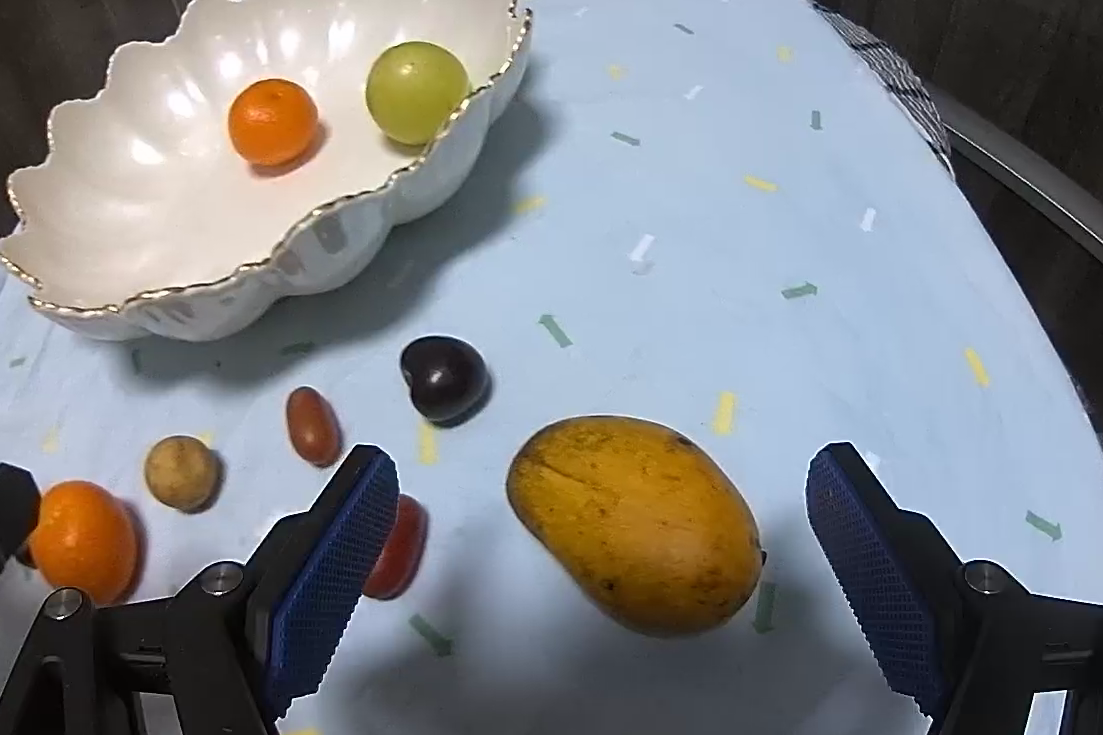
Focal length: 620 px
**Question:** Before I do anything, I need to know how wide the dark plum at column 444, row 378 is. Report lengths in centimeters.
**Answer:** About 2.6 centimetres.

**Question:** Depth estimate for the dark plum at column 444, row 378, please. Report lengths in centimeters.
**Answer:** About 18.5 centimetres from the camera.

**Question:** Give an estimate of the distance between the yellow mango at column 636, row 525 and the dark plum at column 444, row 378. Report lengths in centimeters.
**Answer:** Somewhere around 7.9 centimetres.

